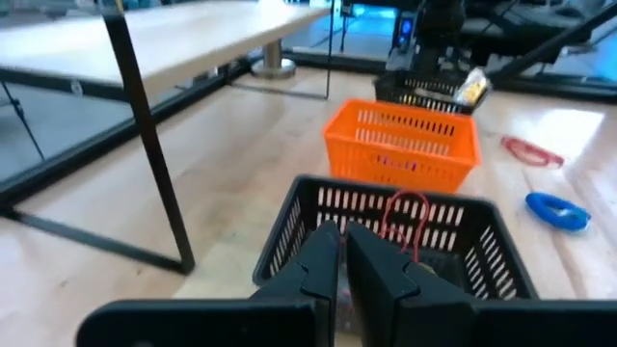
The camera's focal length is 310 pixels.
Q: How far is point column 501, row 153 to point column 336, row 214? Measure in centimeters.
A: About 28.3 centimeters.
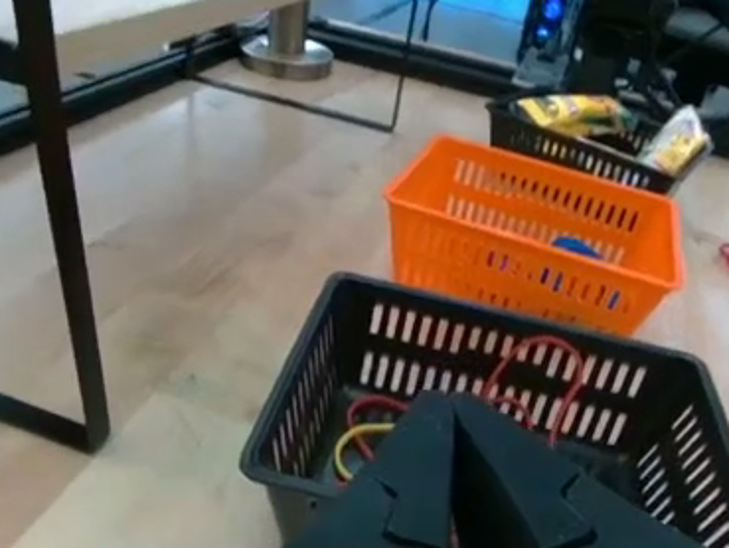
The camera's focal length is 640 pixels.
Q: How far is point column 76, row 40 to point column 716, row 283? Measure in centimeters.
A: About 40.8 centimeters.
